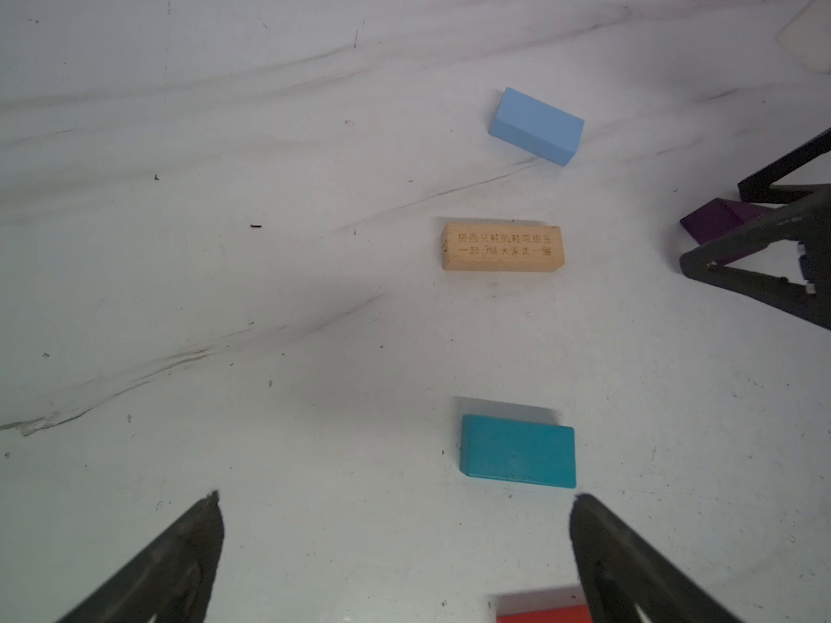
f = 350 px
Compute the real length of the light blue block seen at x=530, y=124. A rough figure will do. around 59 millimetres
